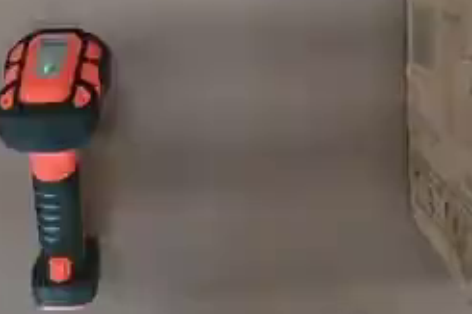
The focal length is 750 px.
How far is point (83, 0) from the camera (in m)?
0.558
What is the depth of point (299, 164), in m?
0.587
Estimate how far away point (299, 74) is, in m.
0.570
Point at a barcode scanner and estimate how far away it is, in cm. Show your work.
Pixel: (56, 70)
Endpoints: (41, 307), (57, 30)
Size in pixels = sqrt((57 - 41)^2 + (307 - 30)^2) = 277 px
Physical size: about 20.2 cm
Depth = focal length * physical size / size in pixels = 750 * 20.2 / 277 = 54.7 cm
